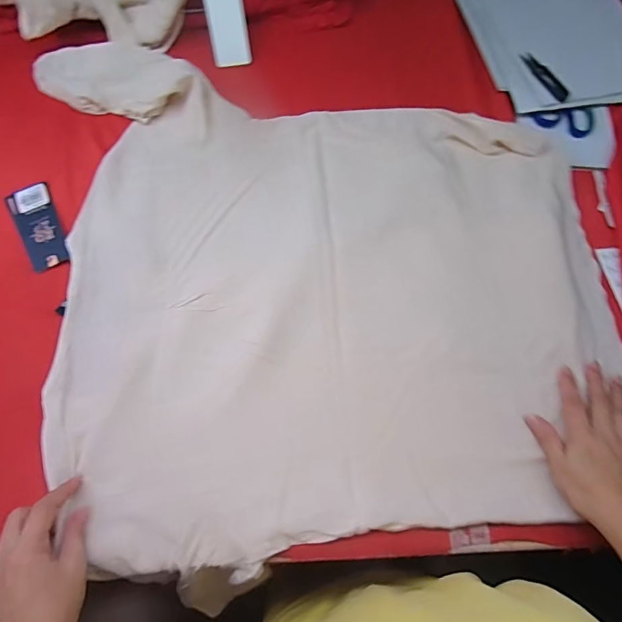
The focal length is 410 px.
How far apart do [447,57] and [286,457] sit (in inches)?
23.76

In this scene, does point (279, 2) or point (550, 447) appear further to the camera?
point (279, 2)

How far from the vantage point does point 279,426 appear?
0.430m

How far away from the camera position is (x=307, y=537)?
38.8 cm

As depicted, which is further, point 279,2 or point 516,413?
point 279,2

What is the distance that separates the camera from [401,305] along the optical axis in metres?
0.477

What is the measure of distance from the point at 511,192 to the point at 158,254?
436 millimetres

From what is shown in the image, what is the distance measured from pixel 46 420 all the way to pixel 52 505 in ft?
0.285

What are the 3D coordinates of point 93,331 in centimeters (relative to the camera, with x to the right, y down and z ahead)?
(-23.5, 2.3, 44.8)

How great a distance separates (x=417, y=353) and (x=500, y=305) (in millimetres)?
112

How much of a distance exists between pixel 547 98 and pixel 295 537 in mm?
621

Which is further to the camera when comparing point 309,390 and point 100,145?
point 100,145

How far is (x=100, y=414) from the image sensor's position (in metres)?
0.420

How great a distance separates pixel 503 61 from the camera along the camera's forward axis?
23.05 inches

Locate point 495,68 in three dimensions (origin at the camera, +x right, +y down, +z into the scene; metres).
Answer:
(0.261, -0.343, 0.583)

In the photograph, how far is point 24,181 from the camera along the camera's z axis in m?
0.510

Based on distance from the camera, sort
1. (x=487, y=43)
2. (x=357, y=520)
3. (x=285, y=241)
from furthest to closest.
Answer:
1. (x=487, y=43)
2. (x=285, y=241)
3. (x=357, y=520)

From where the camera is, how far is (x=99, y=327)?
17.67 inches

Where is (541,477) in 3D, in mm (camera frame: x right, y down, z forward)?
(228, 165, 410)

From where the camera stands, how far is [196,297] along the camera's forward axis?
1.536 ft

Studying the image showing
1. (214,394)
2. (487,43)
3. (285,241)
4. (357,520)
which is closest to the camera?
(357,520)

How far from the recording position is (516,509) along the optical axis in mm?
401

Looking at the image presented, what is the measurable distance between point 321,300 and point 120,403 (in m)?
0.236
